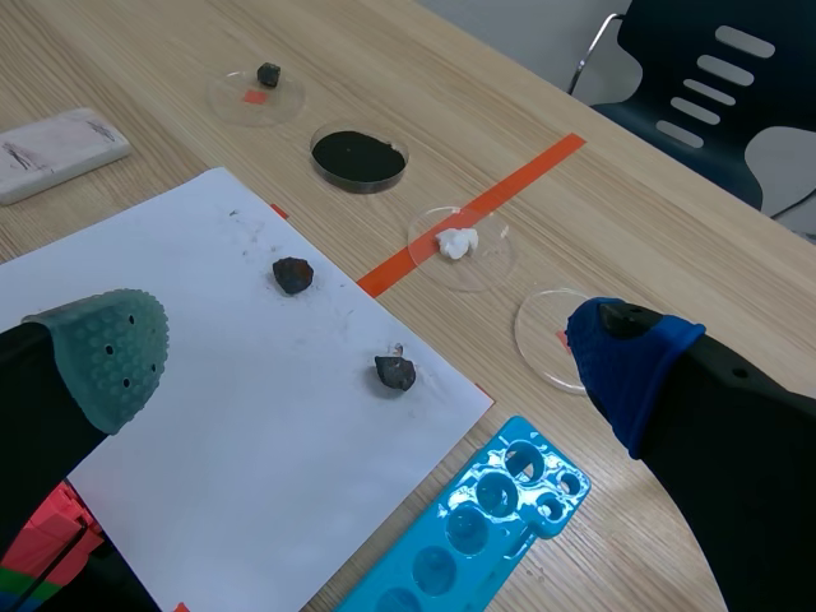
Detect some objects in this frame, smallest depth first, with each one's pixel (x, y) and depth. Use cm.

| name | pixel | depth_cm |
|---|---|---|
| white paper sheet | [290, 413] | 31.0 |
| dark rock | [395, 372] | 32.0 |
| dark rock | [293, 276] | 35.3 |
| white eraser block | [36, 157] | 37.5 |
| clear petri dish | [542, 318] | 38.7 |
| clear petri dish | [488, 267] | 40.8 |
| petri dish with black powder | [356, 158] | 45.3 |
| clear petri dish | [235, 97] | 47.7 |
| dark rock | [268, 74] | 48.9 |
| black plastic chair | [718, 74] | 99.2 |

